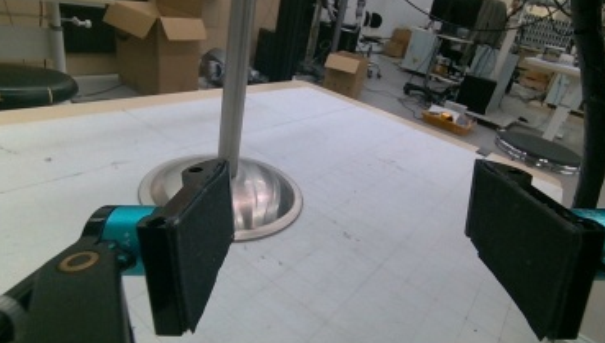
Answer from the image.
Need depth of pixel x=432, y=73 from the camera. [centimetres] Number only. 448.0
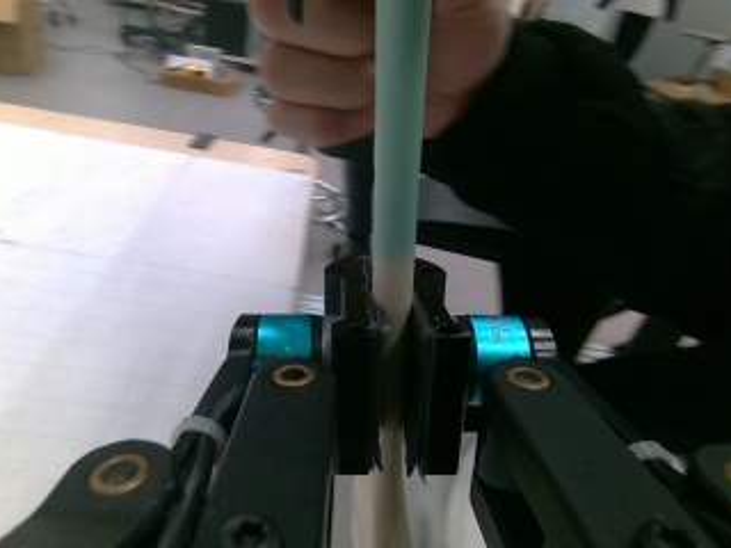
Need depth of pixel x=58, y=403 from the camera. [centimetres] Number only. 22.1
